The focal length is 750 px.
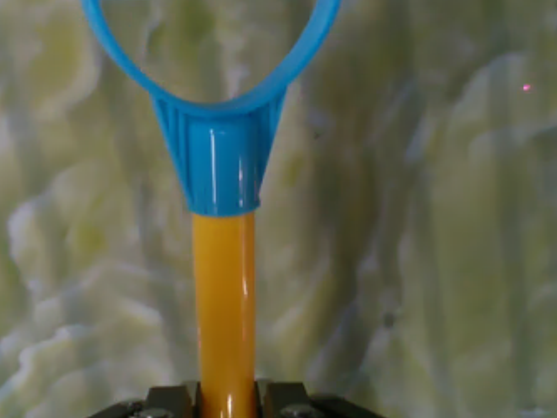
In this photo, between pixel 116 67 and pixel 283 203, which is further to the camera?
pixel 283 203

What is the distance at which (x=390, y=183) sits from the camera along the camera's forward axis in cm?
33.3

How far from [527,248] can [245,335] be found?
24.2 cm

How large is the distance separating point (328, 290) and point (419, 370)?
64 millimetres

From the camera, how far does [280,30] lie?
0.991 ft

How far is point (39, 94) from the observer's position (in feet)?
0.96

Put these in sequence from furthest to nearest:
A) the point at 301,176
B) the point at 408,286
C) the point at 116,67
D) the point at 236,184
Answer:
the point at 408,286, the point at 301,176, the point at 116,67, the point at 236,184

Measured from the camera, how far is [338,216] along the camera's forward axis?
0.33 m

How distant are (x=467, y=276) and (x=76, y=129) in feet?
0.62

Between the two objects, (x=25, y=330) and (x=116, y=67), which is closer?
(x=116, y=67)

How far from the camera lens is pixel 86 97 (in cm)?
29.7

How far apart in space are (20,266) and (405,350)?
0.18m

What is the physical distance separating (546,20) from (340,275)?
0.455 feet

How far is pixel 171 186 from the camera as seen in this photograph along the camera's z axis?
0.32 m

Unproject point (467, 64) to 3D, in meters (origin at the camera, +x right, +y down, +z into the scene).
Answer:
(0.079, -0.061, 0.320)

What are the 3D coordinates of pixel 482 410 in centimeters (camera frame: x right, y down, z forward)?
(10.0, 9.9, 38.0)

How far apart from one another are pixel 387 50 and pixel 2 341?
0.21 m

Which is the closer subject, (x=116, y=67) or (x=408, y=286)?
(x=116, y=67)

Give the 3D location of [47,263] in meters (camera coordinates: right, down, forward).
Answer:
(-0.098, 0.023, 0.317)

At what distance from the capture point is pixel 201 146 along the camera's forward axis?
0.13 meters

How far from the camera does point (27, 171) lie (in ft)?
0.99

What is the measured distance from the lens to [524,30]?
1.049ft

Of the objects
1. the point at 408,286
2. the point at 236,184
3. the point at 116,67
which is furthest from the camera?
the point at 408,286
